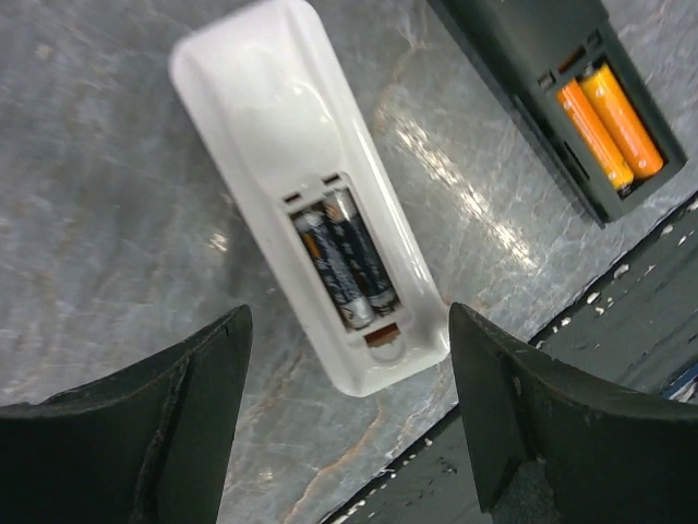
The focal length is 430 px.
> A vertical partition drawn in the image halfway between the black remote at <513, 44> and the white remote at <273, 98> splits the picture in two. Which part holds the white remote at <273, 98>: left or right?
Left
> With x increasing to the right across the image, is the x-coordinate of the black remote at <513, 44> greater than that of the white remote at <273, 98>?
Yes
